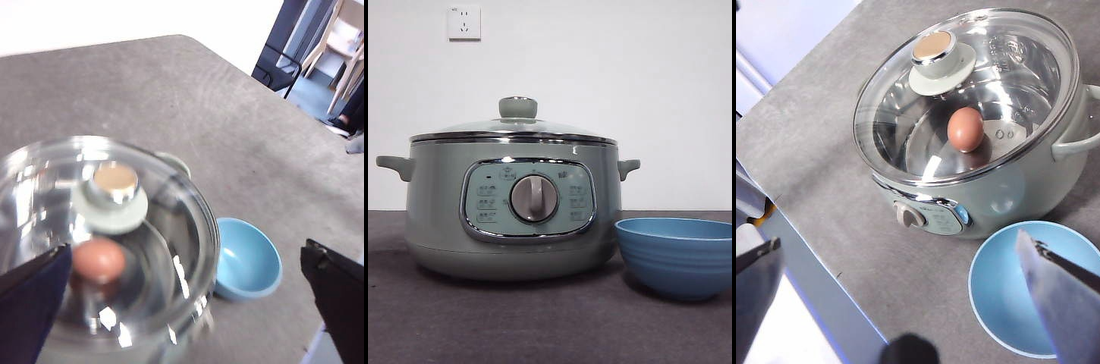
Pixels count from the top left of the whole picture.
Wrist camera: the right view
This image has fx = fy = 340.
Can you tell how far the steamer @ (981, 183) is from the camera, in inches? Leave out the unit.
11.8

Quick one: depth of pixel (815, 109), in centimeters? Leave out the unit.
70.1

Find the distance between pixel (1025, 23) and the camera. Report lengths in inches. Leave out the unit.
14.3

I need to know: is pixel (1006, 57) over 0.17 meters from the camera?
yep

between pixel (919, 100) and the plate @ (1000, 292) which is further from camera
pixel (919, 100)

